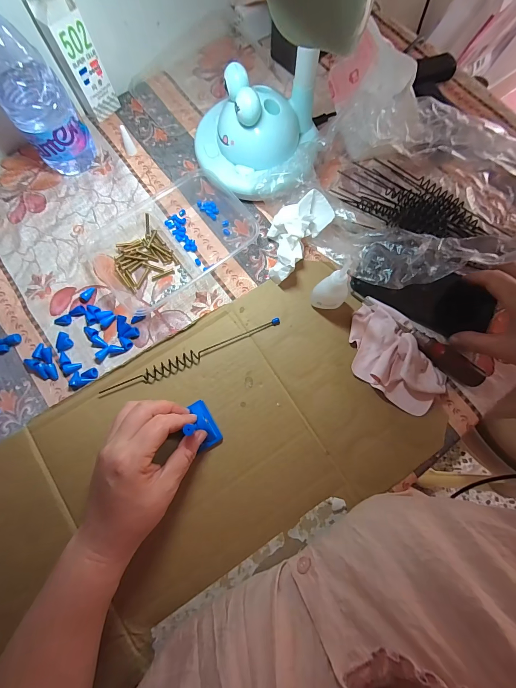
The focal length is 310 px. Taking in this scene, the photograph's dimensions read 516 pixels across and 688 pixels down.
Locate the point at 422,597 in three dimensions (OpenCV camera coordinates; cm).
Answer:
(9.9, 15.3, 18.5)

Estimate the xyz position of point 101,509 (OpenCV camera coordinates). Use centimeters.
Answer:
(-12.0, 12.8, 23.6)

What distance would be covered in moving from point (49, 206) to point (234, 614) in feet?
1.53

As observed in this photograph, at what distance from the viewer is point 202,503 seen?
0.958ft

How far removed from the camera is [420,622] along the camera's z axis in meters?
0.17

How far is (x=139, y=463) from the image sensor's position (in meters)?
0.24

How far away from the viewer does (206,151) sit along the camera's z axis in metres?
0.36

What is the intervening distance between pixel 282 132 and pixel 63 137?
0.24 metres

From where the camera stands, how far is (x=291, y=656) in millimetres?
193

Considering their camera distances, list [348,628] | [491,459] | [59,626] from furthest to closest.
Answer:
[491,459] > [59,626] > [348,628]

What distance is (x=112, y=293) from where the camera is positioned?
34.4 centimetres

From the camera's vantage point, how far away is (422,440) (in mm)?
307

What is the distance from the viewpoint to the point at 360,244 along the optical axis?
0.34 m

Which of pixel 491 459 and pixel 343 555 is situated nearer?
pixel 343 555

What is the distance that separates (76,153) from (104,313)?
201 millimetres

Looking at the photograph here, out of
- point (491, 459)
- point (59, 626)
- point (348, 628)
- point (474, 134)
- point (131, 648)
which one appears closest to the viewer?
point (348, 628)

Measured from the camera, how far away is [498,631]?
15.4cm

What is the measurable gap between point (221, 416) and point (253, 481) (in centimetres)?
7.0

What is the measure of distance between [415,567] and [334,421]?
0.13 meters

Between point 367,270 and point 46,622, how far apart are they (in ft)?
1.32

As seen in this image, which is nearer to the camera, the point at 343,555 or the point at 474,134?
the point at 343,555

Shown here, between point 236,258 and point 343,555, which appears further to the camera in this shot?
point 236,258

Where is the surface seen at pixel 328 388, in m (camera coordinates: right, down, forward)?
(0.074, 0.046, 0.319)
